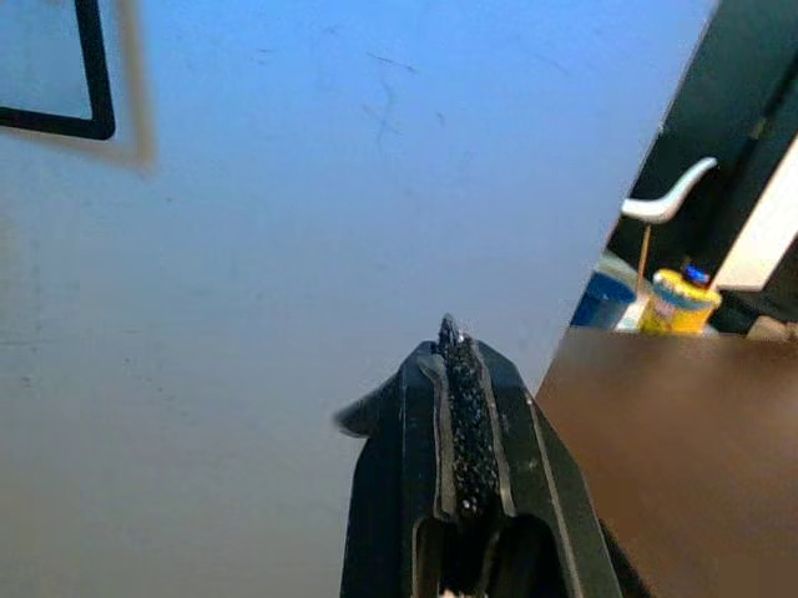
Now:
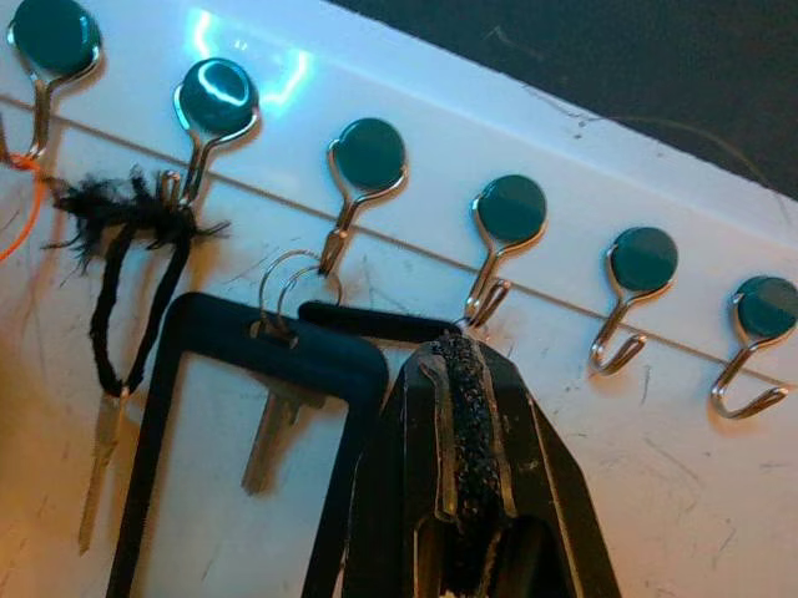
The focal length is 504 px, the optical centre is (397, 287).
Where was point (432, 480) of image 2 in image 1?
on the gripper
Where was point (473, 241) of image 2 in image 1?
out of view
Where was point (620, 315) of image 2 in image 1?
out of view
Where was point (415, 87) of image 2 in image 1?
out of view
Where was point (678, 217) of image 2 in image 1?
out of view
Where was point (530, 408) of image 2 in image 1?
on the gripper
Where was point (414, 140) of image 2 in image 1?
out of view
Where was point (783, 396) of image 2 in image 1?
out of view
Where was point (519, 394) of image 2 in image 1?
on the gripper
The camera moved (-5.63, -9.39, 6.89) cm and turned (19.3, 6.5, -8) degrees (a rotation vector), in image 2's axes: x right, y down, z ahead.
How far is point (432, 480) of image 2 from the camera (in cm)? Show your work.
In image 1: it moves with the camera, so can't triangulate
Depth ≈ 7.0 cm
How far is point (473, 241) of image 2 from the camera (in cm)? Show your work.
In image 1: out of view, so can't triangulate
Depth ≈ 14.6 cm
